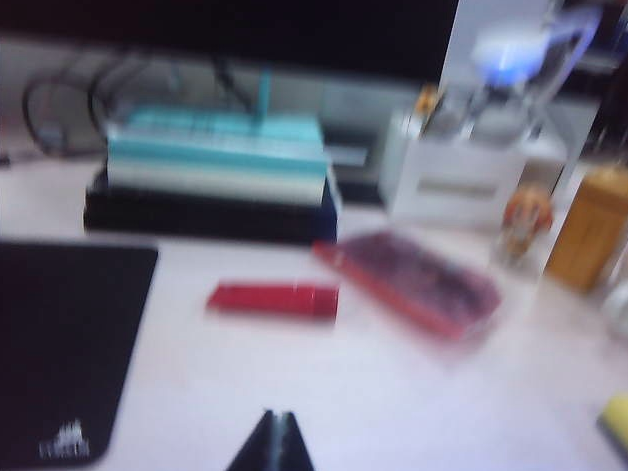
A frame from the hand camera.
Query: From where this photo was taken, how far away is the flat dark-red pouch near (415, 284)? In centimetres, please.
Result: about 47.1cm
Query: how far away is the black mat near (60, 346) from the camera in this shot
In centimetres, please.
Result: about 37.0cm
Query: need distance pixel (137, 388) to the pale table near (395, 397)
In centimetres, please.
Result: about 20.3cm
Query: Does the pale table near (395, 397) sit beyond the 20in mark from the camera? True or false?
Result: false
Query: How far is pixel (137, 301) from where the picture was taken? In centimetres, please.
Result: about 43.2cm
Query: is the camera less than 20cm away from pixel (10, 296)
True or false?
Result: false
